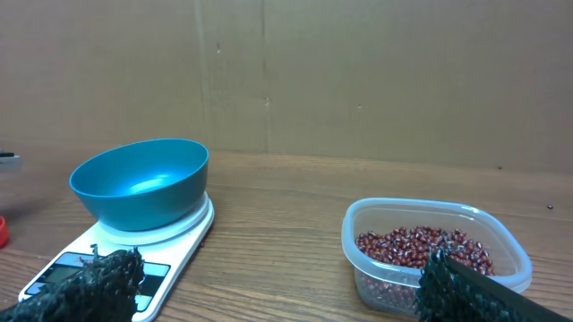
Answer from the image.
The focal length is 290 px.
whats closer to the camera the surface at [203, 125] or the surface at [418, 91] surface at [418, 91]
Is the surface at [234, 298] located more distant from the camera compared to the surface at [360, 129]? nope
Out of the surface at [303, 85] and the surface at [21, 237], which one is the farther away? surface at [303, 85]
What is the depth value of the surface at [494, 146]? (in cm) 55.3
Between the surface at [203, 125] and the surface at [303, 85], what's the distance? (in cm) 25.1
